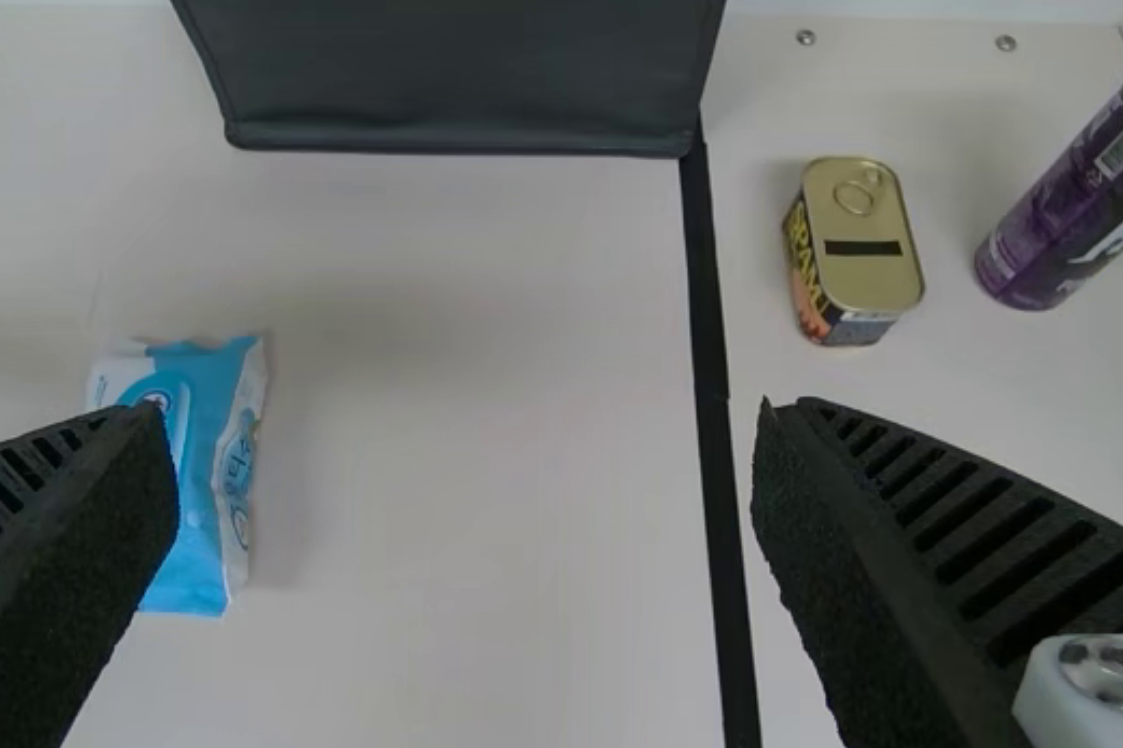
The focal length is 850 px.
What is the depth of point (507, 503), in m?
0.449
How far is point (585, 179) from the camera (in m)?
0.539
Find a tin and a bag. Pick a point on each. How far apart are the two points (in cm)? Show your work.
Tin: pixel (848, 231), depth ~ 46.9 cm
Bag: pixel (378, 3), depth ~ 44.8 cm
Gap across the image ~ 28.3 cm
Depth gap = 46.9 - 44.8 = 2.1 cm
Distance = sqrt(gap across the image**2 + depth gap**2) = sqrt(28.3**2 + 2.1**2) = 28.4 cm
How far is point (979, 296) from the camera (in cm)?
50.6
